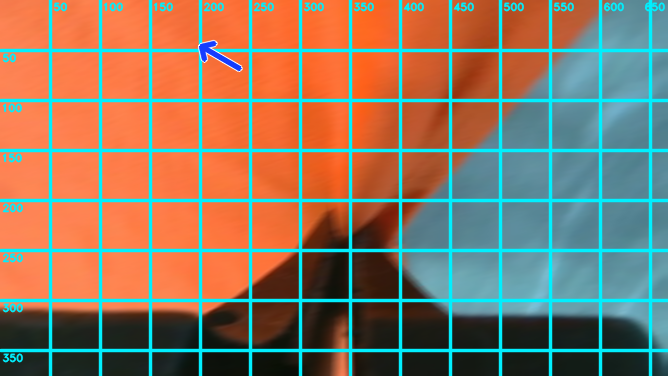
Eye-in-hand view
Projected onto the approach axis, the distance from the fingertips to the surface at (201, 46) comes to 0.5 inches.
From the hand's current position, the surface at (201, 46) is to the left.
